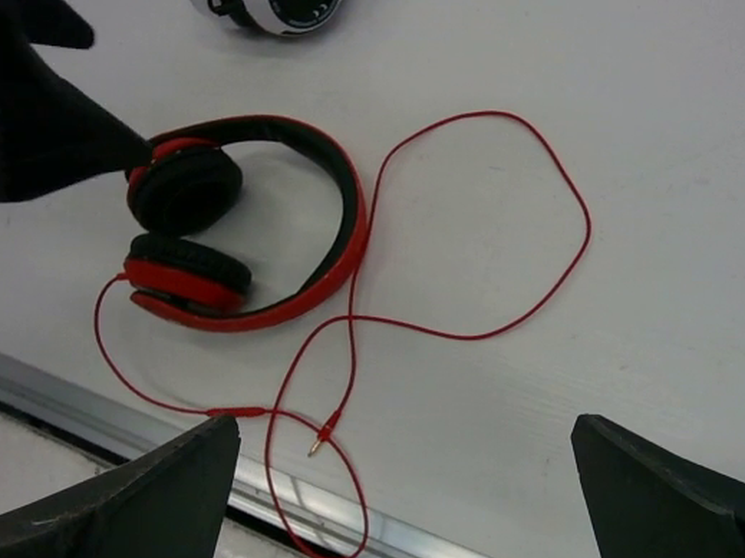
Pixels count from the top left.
In the picture, is moving to the red headphones @ column 185, row 283 from the centre a move away from or towards the left edge? -> towards
To place a caption next to the red headphones @ column 185, row 283 inside the gap between the red headphones @ column 185, row 283 and the gripper, should it sit to the left or right of the red headphones @ column 185, row 283? -> right
